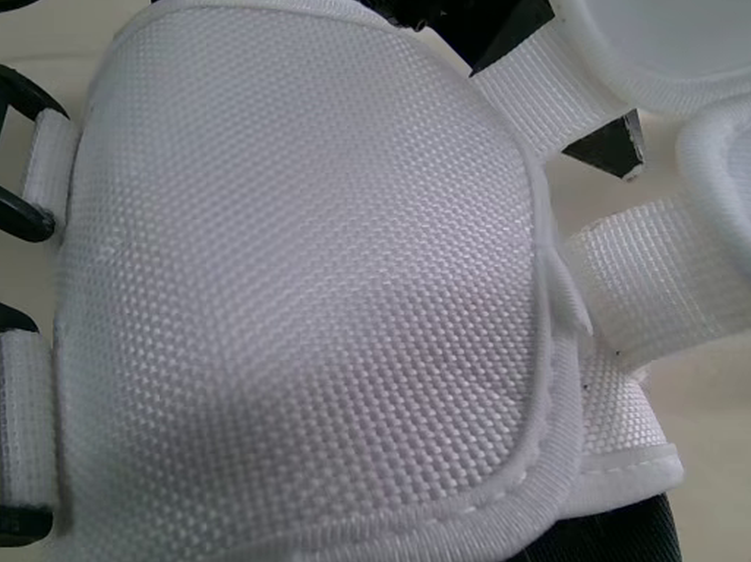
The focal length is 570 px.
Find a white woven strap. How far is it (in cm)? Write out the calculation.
Pixel: (25, 438)
Edge pixels: (22, 331), (27, 505)
Span in pixels = √((27 - 22)² + (505 - 331)²) = 174 px
True span ≈ 2.7 cm
Distance = focal length × true span / span in pixels = 570 × 2.7 / 174 = 8.8 cm
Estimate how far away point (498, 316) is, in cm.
7.8
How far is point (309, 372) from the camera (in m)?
0.080
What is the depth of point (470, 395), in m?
0.073
